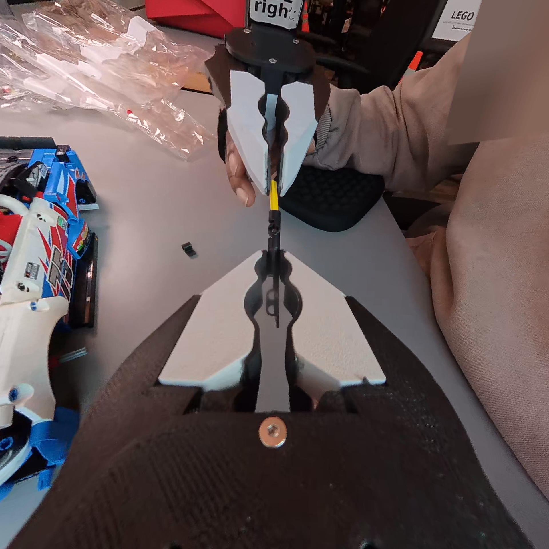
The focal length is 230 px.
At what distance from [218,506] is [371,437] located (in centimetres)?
3.3

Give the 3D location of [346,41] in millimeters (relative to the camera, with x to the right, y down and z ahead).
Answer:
(1022, -3320, 3288)

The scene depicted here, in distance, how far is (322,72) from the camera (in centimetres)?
18.8

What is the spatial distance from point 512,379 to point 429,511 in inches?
7.52

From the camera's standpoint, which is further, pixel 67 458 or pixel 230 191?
pixel 230 191

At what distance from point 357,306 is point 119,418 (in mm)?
82

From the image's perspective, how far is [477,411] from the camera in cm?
17.8

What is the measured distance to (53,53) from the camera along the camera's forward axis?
347 mm

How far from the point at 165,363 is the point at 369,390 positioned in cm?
5.9

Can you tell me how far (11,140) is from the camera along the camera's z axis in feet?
0.670

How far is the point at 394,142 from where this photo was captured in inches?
12.30

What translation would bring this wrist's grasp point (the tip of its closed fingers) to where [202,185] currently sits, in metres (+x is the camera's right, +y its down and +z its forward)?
(-0.094, -0.102, 0.147)

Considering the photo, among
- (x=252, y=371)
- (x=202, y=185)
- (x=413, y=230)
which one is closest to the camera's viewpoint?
(x=252, y=371)

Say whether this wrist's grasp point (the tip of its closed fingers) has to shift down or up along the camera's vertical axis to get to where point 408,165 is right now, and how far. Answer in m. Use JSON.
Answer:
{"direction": "up", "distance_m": 0.142}

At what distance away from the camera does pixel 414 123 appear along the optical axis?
0.985 feet

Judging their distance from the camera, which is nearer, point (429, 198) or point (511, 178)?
point (511, 178)

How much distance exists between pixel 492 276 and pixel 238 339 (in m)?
0.225

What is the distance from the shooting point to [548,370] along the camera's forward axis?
0.152m

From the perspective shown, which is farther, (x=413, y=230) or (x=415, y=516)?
(x=413, y=230)

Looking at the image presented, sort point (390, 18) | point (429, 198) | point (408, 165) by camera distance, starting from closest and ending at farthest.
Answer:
point (408, 165) < point (429, 198) < point (390, 18)

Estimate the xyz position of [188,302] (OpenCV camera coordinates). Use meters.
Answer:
(-0.035, 0.011, 0.092)

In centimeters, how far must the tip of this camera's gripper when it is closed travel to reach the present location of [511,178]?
21.1

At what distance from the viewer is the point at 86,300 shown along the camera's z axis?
17.6 cm

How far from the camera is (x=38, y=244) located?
15.6 cm

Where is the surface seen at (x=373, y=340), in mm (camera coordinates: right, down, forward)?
(33, 22, 76)

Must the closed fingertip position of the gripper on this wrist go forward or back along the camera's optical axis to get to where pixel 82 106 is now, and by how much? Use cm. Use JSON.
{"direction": "forward", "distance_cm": 18.8}

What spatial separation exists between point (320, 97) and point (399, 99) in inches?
8.48
